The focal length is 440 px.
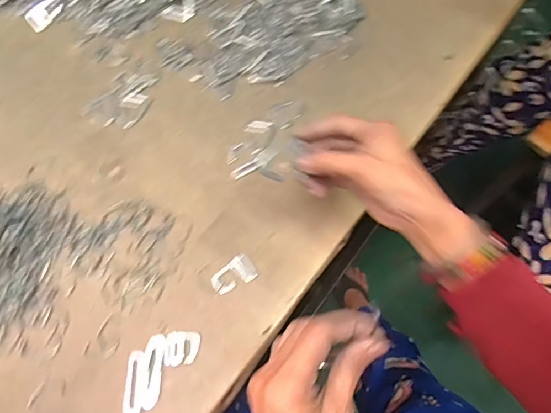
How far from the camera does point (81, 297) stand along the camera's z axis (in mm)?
437

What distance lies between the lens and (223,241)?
1.544 ft

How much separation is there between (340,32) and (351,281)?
0.82 meters

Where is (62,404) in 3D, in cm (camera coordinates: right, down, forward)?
(-19.1, 17.7, 39.1)

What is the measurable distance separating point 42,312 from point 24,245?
7.5 centimetres

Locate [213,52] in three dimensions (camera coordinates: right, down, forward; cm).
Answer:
(-8.2, -20.5, 58.2)

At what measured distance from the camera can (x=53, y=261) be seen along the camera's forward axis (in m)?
0.45

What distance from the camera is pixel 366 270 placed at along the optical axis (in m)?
1.27

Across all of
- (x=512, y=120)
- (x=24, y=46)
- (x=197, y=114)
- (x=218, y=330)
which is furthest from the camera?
(x=512, y=120)

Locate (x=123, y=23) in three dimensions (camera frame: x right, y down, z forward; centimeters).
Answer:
(-21.1, -25.5, 61.0)

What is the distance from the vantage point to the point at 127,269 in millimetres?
451

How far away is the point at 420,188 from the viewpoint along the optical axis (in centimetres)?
34.5

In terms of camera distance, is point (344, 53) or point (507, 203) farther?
point (507, 203)

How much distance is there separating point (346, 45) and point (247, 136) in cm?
19.0

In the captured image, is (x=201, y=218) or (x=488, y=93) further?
(x=488, y=93)

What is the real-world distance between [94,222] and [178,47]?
26.7 cm

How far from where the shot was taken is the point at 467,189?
4.323ft

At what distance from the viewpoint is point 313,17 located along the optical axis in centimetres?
60.8

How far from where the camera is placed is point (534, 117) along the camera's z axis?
2.559 feet

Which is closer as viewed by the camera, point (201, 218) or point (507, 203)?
point (201, 218)

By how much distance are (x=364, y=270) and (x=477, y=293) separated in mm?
950

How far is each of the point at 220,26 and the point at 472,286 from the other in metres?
0.48

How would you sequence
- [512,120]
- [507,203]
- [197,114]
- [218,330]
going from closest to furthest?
[218,330] < [197,114] < [512,120] < [507,203]
